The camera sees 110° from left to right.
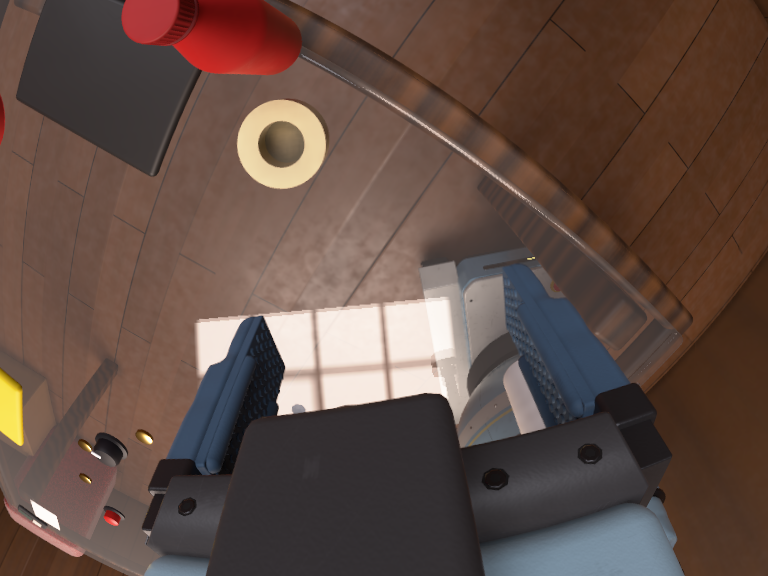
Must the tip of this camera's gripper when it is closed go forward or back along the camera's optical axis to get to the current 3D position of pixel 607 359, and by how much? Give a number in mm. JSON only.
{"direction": "back", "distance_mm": 67}

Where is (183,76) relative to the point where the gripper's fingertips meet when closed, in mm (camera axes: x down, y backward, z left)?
(-178, -96, 158)

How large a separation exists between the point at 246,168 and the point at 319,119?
6.7 cm

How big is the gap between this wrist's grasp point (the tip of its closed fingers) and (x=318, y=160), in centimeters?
17.1

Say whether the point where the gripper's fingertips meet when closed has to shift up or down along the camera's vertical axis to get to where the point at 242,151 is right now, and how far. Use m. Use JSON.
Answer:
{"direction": "up", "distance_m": 0.116}

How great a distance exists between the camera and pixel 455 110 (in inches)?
12.06

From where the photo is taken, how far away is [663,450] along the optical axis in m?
0.064

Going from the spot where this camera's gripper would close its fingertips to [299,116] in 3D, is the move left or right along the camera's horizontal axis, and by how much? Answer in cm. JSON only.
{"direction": "left", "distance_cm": 6.2}

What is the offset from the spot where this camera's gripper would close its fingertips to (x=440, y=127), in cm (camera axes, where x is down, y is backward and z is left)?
(-14.7, -15.5, -4.6)

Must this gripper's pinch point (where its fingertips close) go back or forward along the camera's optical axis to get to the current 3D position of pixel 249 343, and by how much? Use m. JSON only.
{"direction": "back", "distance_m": 0.020}

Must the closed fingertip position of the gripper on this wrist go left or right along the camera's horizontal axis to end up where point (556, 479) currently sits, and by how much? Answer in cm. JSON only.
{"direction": "right", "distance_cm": 2.8}

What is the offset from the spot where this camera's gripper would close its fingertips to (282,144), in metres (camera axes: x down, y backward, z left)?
(-0.127, -0.137, 0.081)

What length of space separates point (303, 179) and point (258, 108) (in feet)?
0.211

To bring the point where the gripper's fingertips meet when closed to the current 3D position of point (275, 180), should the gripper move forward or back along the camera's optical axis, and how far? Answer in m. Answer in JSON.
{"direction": "forward", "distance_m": 0.130}

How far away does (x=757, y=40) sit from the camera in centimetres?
77.9

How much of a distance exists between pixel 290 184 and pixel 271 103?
0.209 feet

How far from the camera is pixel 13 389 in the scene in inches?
16.60

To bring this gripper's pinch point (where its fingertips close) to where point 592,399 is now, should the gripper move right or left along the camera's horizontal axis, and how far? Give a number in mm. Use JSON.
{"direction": "right", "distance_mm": 48}

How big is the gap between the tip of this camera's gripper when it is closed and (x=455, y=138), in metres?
0.221

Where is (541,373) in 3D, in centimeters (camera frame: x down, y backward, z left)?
(2.7, -11.6, -4.9)
